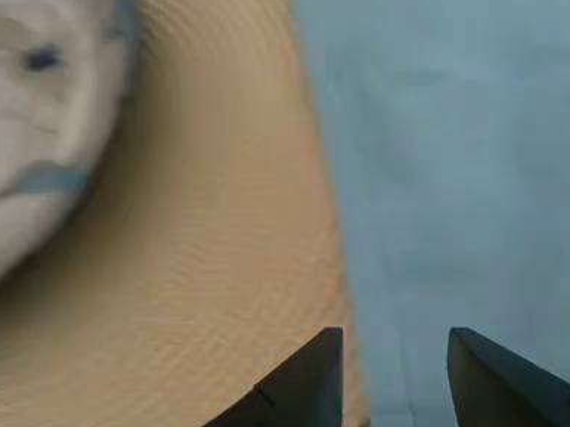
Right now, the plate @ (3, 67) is 22.3 centimeters from the gripper tips.
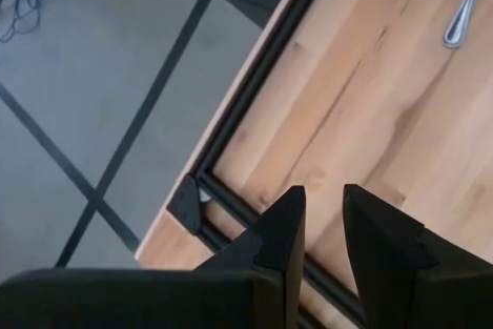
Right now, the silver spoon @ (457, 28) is 33.9 centimeters from the gripper tips.
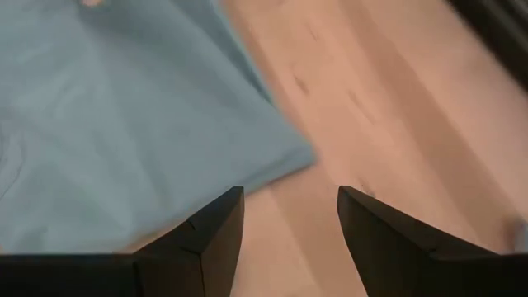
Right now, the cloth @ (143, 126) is 15.4 centimeters from the gripper tips.
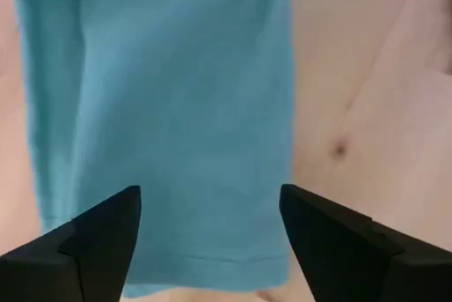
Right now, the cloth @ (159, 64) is 9.7 centimeters from the gripper tips.
